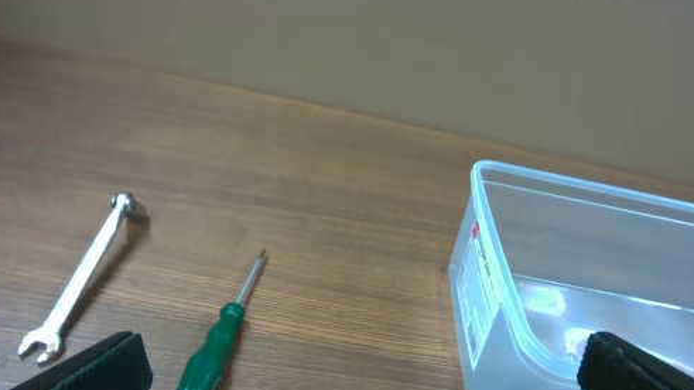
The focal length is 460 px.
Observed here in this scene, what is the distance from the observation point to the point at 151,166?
0.43 metres

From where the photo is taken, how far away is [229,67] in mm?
601

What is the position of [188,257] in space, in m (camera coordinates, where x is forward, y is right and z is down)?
(0.340, -0.115, 0.046)

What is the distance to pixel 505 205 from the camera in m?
0.35

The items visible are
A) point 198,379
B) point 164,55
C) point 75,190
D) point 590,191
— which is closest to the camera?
point 198,379

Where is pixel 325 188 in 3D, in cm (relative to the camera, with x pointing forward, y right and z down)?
(44.9, -2.0, -0.6)

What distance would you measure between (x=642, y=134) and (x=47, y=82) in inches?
28.94

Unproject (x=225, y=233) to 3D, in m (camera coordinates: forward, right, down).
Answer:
(0.369, -0.096, 0.031)

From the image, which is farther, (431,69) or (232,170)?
(431,69)

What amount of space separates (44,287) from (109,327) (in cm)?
5.5

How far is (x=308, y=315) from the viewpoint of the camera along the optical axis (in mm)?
315

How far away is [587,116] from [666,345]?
333 mm

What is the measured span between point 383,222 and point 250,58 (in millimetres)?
307

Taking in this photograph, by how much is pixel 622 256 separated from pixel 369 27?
0.38 metres

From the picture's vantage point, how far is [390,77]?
0.59 meters

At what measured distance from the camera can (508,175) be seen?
13.14 inches

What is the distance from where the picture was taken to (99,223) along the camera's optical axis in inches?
13.91

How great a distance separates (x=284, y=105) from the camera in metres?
0.59

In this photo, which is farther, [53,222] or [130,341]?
[53,222]

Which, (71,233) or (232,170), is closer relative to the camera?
(71,233)

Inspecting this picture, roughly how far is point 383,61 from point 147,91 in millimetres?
288

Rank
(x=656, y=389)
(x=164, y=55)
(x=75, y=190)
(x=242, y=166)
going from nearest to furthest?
(x=656, y=389), (x=75, y=190), (x=242, y=166), (x=164, y=55)

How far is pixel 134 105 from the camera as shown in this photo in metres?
0.52
